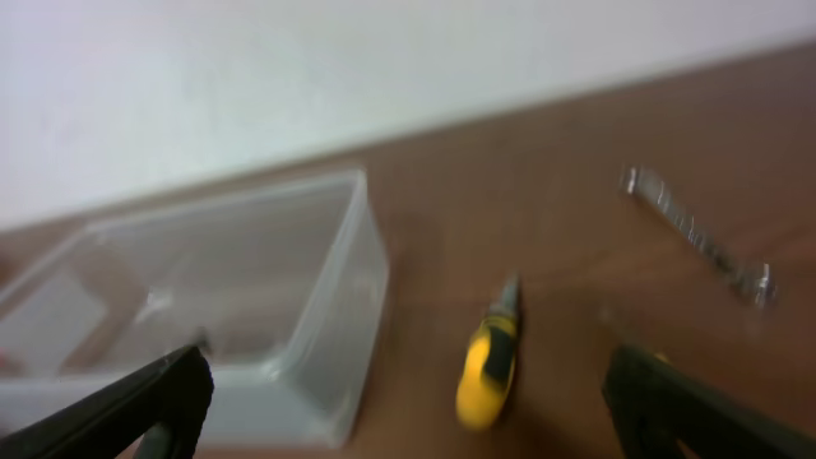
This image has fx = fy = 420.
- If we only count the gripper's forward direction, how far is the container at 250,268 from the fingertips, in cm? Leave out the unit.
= 28.5
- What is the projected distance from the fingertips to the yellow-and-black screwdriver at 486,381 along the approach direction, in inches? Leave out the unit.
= 3.9
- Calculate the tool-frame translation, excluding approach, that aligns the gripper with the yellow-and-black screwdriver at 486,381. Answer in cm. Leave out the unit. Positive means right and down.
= 4.5, 10.1
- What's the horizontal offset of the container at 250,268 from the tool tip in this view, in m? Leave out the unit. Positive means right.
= -0.155
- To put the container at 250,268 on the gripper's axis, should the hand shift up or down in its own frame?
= down
